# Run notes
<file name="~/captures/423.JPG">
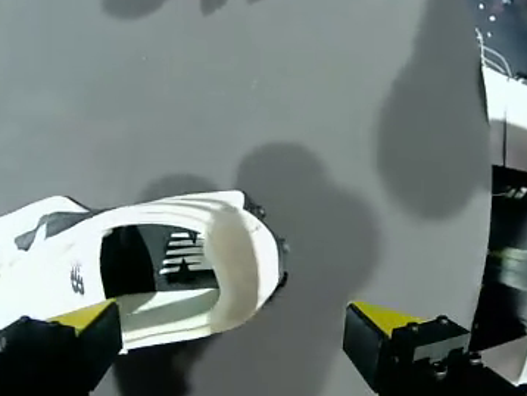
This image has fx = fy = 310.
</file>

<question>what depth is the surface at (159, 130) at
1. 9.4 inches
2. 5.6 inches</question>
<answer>1. 9.4 inches</answer>
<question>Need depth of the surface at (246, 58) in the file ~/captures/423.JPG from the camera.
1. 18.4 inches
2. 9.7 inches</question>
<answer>2. 9.7 inches</answer>
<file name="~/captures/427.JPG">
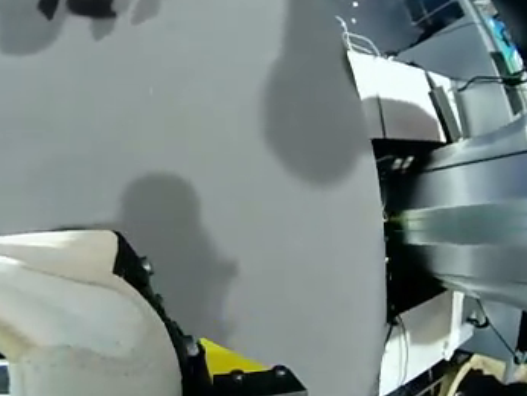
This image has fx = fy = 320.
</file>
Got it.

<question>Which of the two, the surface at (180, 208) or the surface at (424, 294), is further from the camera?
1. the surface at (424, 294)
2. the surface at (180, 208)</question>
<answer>1. the surface at (424, 294)</answer>
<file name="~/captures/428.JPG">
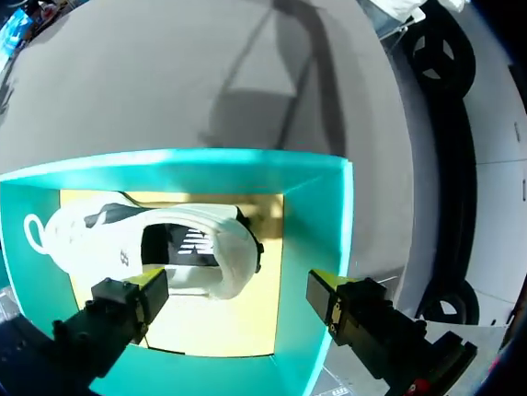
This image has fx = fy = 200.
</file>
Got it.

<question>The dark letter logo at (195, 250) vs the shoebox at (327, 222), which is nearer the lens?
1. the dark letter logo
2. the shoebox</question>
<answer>2. the shoebox</answer>
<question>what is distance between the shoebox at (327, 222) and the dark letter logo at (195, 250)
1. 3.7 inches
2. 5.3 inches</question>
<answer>2. 5.3 inches</answer>
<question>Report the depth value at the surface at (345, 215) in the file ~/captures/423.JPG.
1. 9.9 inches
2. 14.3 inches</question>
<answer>1. 9.9 inches</answer>
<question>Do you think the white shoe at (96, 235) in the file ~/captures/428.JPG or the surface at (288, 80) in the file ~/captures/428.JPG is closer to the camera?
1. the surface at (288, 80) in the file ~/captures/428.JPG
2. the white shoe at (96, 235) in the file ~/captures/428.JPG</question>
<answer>2. the white shoe at (96, 235) in the file ~/captures/428.JPG</answer>
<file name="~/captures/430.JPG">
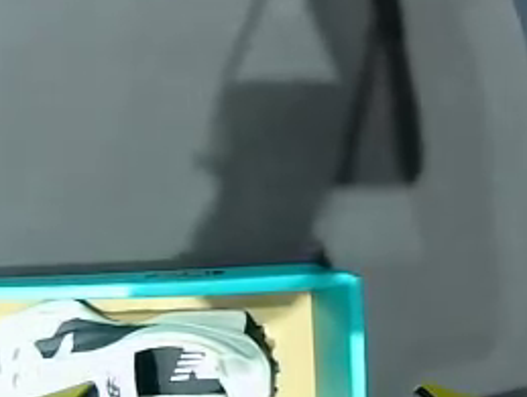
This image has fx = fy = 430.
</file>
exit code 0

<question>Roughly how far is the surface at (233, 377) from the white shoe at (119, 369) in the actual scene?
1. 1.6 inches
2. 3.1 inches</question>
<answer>2. 3.1 inches</answer>
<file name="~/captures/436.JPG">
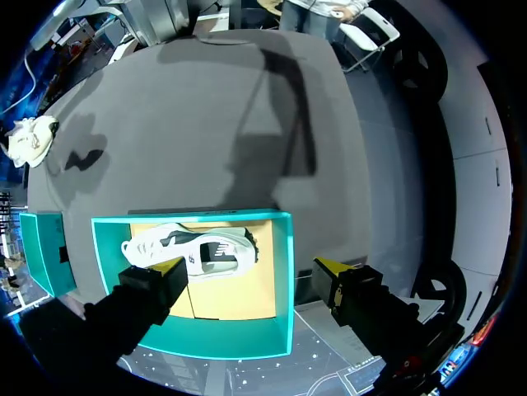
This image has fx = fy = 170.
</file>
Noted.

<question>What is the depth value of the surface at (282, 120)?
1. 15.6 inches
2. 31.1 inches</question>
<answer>1. 15.6 inches</answer>
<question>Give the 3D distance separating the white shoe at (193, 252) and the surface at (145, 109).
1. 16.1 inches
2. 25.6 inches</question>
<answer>1. 16.1 inches</answer>
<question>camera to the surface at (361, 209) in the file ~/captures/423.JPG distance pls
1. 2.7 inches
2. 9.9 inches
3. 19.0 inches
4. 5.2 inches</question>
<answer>2. 9.9 inches</answer>
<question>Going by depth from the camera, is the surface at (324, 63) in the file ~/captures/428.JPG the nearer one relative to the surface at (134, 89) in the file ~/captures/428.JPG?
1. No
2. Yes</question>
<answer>1. No</answer>
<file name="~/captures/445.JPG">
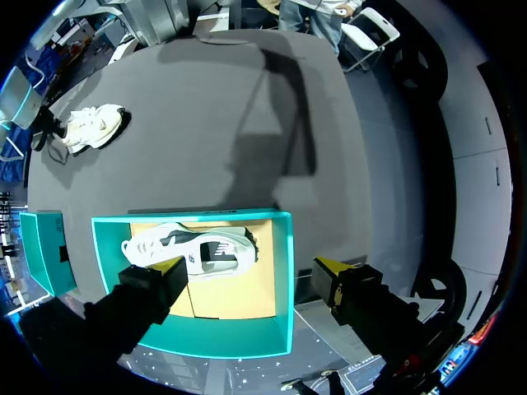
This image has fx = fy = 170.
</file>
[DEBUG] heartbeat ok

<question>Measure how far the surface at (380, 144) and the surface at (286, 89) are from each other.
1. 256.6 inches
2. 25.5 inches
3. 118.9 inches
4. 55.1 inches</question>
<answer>4. 55.1 inches</answer>
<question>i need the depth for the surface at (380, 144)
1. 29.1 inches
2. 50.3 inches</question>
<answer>2. 50.3 inches</answer>
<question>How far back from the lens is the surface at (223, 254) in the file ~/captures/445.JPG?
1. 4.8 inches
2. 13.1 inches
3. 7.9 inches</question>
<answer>2. 13.1 inches</answer>
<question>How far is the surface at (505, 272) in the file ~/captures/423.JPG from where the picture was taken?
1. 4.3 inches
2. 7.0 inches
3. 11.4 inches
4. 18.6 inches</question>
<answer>4. 18.6 inches</answer>
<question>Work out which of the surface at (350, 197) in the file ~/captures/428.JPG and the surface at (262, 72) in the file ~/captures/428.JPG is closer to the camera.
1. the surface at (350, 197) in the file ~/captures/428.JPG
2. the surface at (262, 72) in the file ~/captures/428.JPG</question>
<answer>1. the surface at (350, 197) in the file ~/captures/428.JPG</answer>
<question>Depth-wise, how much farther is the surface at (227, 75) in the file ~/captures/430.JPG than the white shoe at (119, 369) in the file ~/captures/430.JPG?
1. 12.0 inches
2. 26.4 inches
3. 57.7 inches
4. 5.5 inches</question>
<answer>4. 5.5 inches</answer>
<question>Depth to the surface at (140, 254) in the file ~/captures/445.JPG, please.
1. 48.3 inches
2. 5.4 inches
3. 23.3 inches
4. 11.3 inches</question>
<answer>4. 11.3 inches</answer>
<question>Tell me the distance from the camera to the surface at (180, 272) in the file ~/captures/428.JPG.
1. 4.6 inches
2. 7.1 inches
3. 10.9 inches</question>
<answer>2. 7.1 inches</answer>
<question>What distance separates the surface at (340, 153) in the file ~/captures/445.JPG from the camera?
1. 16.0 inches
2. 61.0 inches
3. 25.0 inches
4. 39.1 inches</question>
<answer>1. 16.0 inches</answer>
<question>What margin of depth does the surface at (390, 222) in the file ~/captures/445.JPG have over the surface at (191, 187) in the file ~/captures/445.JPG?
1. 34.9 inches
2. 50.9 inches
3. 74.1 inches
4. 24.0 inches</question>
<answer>1. 34.9 inches</answer>
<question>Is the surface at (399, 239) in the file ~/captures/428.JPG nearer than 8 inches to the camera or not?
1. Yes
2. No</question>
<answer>2. No</answer>
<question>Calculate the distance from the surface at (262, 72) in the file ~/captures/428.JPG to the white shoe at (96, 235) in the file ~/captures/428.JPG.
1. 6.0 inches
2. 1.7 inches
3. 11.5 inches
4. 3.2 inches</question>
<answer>3. 11.5 inches</answer>
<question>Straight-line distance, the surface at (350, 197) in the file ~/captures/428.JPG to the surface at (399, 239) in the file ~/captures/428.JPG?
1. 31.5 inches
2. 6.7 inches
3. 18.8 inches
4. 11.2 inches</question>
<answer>4. 11.2 inches</answer>
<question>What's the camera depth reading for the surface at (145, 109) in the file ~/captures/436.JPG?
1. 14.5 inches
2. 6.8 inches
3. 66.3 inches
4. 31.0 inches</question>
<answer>1. 14.5 inches</answer>
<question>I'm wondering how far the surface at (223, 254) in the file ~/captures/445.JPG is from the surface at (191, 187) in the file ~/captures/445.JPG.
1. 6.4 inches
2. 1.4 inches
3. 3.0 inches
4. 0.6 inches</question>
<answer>1. 6.4 inches</answer>
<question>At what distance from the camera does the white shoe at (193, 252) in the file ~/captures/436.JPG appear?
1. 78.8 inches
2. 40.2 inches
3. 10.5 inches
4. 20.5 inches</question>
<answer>3. 10.5 inches</answer>
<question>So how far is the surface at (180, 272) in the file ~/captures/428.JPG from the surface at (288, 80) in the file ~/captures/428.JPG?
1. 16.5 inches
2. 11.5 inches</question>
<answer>2. 11.5 inches</answer>
